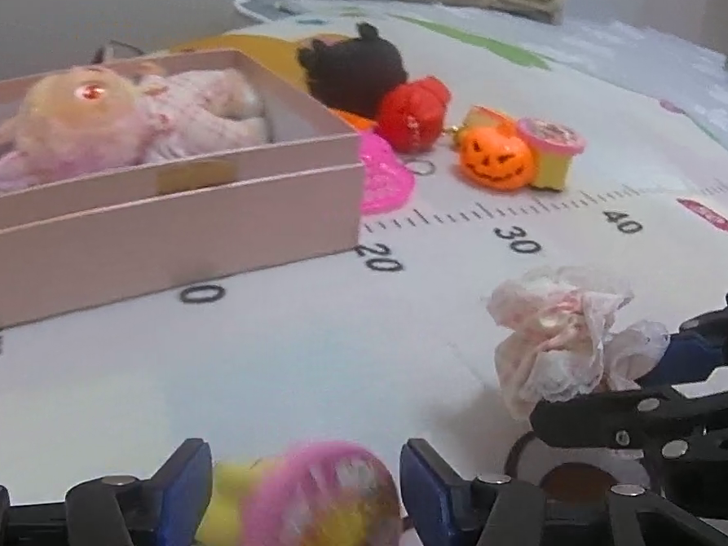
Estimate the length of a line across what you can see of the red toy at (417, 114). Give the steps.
True size ≈ 5.0 cm
Endpoints: (379, 104), (443, 121)
Apparent size = √((443 − 379)² + (121 − 104)²) = 66 px
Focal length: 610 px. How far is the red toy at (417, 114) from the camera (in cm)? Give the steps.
Depth = focal length × true size / apparent size = 610 × 5.0 / 66 = 46.2 cm
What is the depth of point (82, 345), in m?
0.264
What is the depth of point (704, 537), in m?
0.072
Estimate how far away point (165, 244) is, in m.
0.285
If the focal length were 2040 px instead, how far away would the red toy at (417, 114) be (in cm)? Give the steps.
Depth = focal length × true size / apparent size = 2040 × 5.0 / 66 = 154.5 cm
